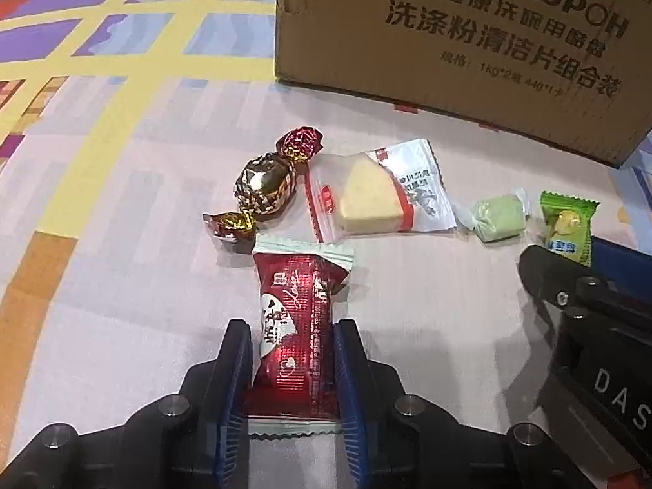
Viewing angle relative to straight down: 33 degrees
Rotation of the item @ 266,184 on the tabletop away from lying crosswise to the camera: 61 degrees
